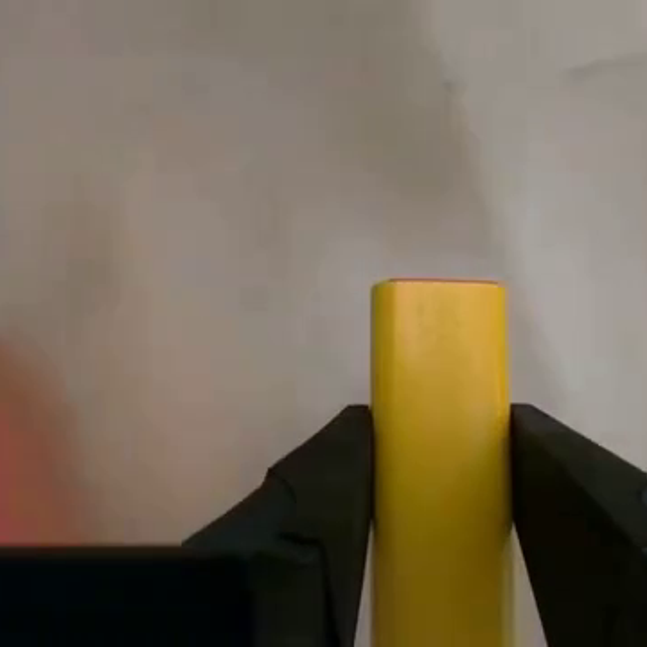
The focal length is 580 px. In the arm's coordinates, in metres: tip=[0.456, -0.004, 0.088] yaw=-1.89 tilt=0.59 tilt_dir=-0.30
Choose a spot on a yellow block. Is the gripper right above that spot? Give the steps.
Yellow block: at (441, 405)
Where the gripper would land: (443, 425)
Gap right in the picture ≈ -0.002 m
Gap up in the picture ≈ 0.002 m
Picture right, in the arm's axes = (cos(yaw), sin(yaw)) = (cos(-1.89), sin(-1.89)) = (-0.314, -0.949)
Picture up, in the arm's axes = (-sin(yaw), cos(yaw)) = (0.949, -0.314)
Move = gap right × picture right + gap up × picture up = -0.002 × (-0.314, -0.949) + 0.002 × (0.949, -0.314) = (0.003, 0.001) m
Goal = tip + move = (0.456, -0.004) + (0.003, 0.001) = (0.459, -0.003) m
Length of the move = √(0.003² + 0.001²) = 0.003 m
Lined up (within 0.02 m)? 0.003 < 0.02, so yes
